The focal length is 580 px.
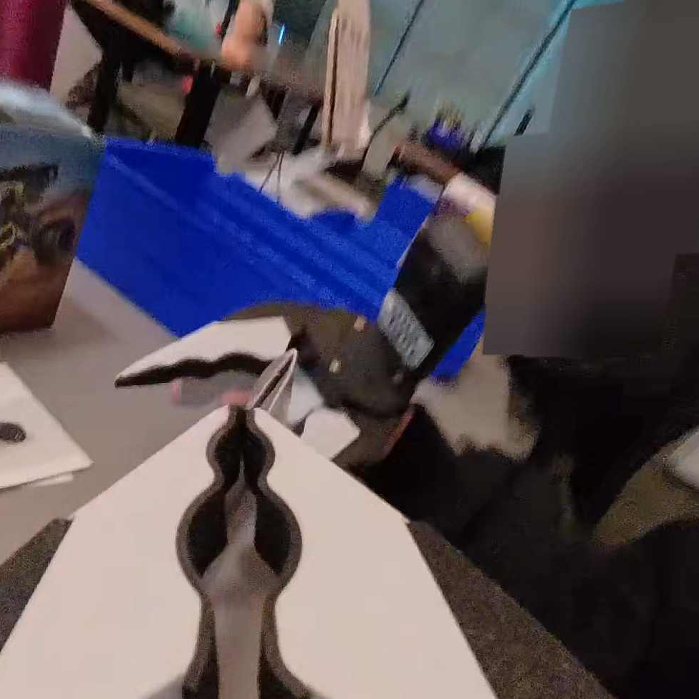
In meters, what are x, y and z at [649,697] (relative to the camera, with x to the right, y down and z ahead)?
(0.162, 0.193, 0.317)

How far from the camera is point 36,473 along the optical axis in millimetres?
296

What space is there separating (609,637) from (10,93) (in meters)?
0.48

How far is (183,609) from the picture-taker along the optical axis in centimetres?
7.1

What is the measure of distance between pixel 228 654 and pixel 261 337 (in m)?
0.17

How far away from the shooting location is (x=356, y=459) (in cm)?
29.7

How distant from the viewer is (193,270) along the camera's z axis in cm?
49.4

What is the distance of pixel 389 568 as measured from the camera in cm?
8.5

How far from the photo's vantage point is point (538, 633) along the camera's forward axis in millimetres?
77

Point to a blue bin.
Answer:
(221,234)

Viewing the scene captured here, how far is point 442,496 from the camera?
15.20 inches

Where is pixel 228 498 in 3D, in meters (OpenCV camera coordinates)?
(-0.045, 0.056, 0.204)

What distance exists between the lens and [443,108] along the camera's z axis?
4.05m
